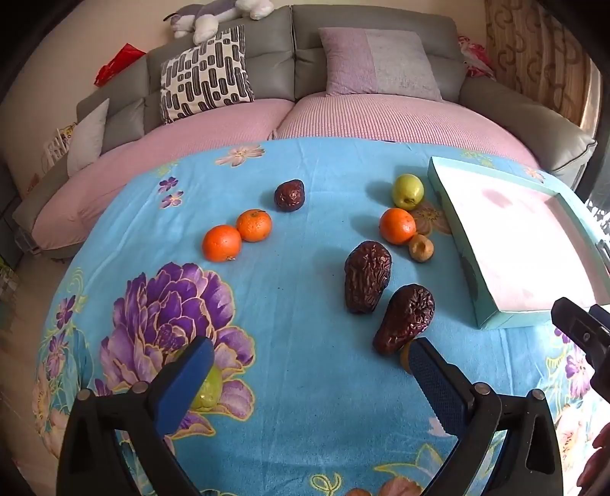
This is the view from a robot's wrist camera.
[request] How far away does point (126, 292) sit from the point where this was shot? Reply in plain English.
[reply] The range from the camera to point (126, 292) is 20.0 cm.
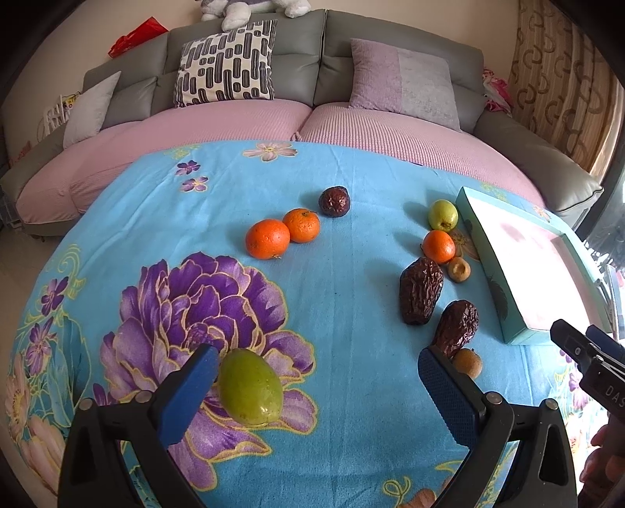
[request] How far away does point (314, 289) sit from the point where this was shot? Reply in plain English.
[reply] The range from the camera to point (314, 289) is 19.2 cm.
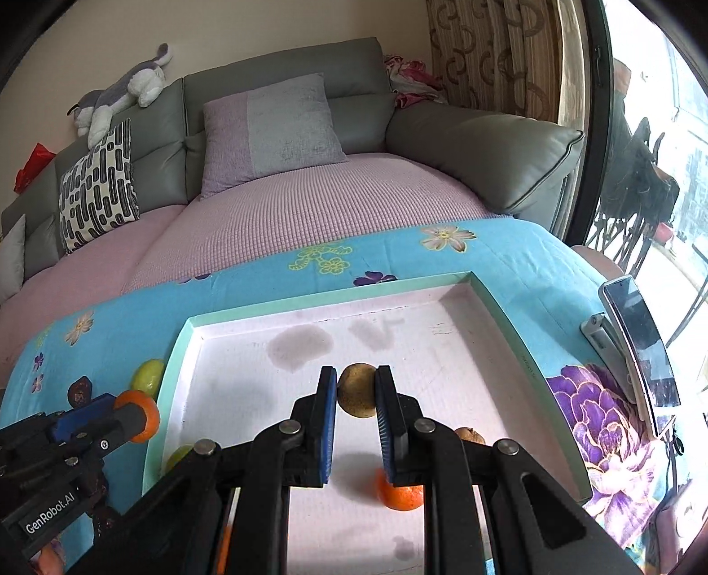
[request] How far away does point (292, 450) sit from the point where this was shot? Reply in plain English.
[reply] The range from the camera to point (292, 450) is 7.0 cm.
